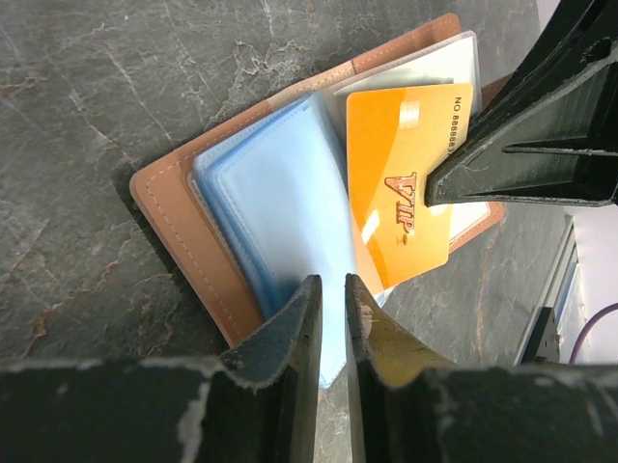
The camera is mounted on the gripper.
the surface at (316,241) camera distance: 150 millimeters
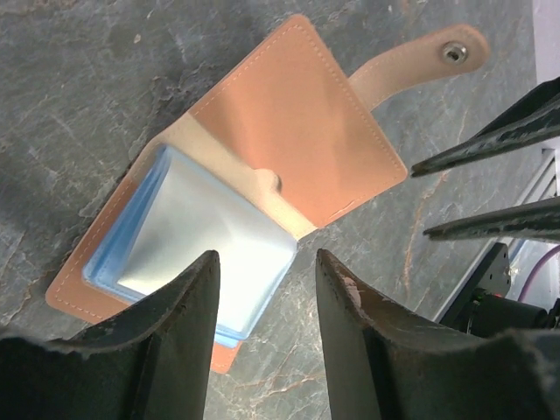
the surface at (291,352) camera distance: 240 millimeters
